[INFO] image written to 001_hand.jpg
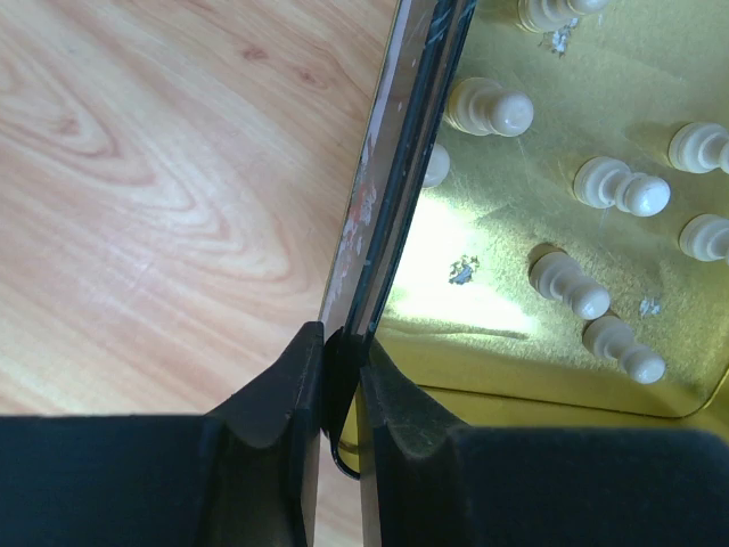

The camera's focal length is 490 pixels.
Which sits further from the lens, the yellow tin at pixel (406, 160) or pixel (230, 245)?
pixel (230, 245)

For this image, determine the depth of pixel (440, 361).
around 171 mm

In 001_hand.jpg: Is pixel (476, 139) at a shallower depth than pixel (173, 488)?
nope

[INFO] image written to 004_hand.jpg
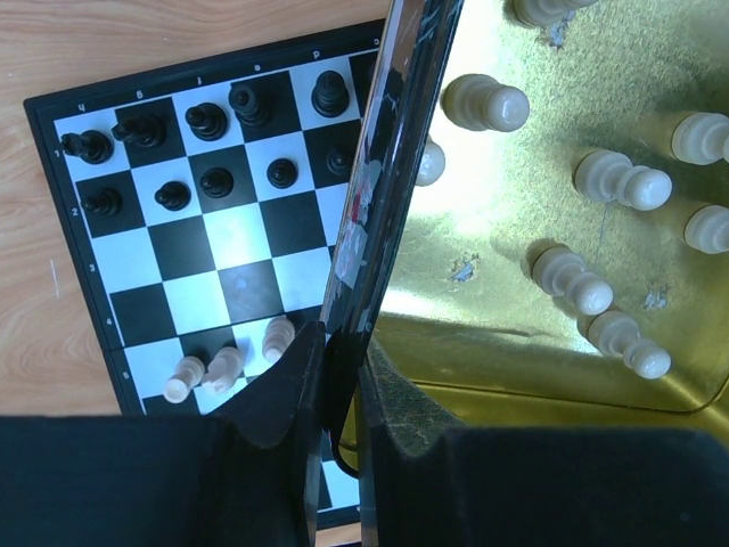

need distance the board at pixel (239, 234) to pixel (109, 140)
around 84 mm

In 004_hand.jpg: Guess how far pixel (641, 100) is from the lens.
around 152 mm

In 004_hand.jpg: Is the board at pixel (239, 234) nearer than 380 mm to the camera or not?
yep

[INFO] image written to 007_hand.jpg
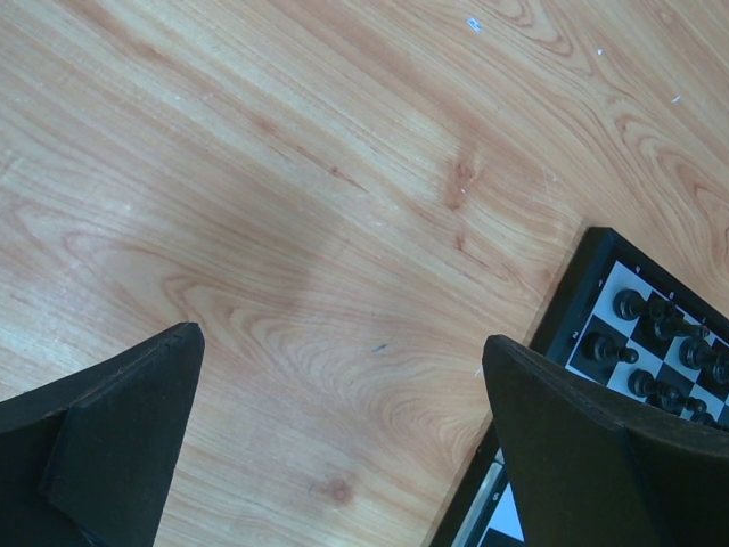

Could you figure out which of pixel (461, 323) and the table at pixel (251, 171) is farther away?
pixel (461, 323)

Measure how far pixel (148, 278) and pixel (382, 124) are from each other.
around 129 mm

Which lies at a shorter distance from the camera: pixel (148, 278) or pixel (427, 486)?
pixel (148, 278)

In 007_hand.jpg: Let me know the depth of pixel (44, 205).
around 190 mm

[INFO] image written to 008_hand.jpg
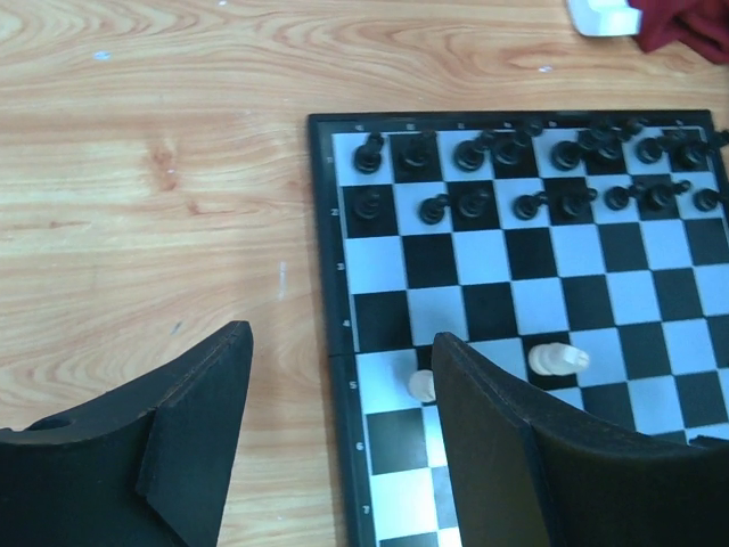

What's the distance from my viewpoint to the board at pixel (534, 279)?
around 294 mm

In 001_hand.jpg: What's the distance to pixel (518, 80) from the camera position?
around 145 mm

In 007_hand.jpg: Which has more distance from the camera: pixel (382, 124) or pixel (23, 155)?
pixel (382, 124)

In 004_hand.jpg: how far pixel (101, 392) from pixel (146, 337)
around 57 mm

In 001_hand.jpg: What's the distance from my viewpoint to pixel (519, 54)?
around 143 mm

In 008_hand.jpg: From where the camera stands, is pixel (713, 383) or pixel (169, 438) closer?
pixel (169, 438)

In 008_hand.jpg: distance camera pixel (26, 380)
around 245 mm

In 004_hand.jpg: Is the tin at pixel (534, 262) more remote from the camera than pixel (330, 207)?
nope

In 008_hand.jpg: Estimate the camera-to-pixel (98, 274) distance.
around 262 mm

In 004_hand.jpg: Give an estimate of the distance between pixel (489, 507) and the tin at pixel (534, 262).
around 145 mm

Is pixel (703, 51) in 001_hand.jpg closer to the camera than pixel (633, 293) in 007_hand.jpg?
yep

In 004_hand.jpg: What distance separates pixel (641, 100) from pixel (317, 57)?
around 161 mm

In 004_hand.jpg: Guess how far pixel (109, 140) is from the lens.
around 254 mm

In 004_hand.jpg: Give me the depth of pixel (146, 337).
around 274 mm

